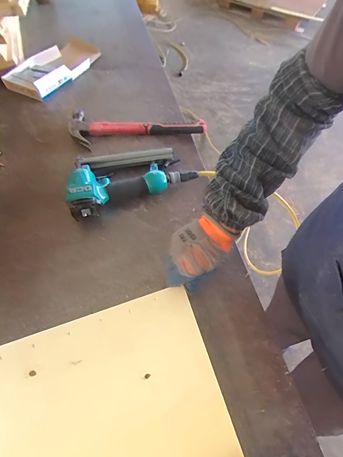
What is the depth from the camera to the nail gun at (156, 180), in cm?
60.0
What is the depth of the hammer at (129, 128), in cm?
70.9
